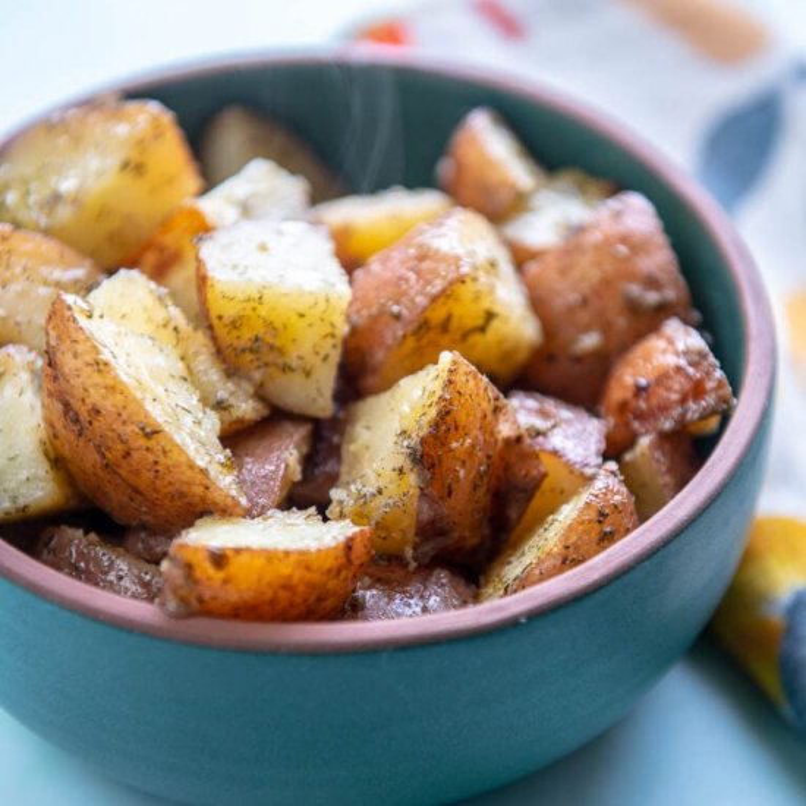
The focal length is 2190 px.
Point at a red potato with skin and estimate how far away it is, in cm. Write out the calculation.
Location: (601, 298)
Opposite edges: (547, 393), (652, 207)
Size in the image = √((652 − 547)² + (393 − 207)²) = 214 px
True size ≈ 4.2 cm
Depth = focal length × true size / size in the image = 2190 × 4.2 / 214 = 43.0 cm
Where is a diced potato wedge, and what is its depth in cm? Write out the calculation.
Location: (131, 422)
Opposite edges: (52, 305), (198, 516)
Size in the image = √((198 − 52)² + (516 − 305)²) = 257 px
True size ≈ 4.4 cm
Depth = focal length × true size / size in the image = 2190 × 4.4 / 257 = 37.5 cm
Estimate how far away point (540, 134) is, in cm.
47.6
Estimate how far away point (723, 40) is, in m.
0.566
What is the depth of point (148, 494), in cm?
37.6
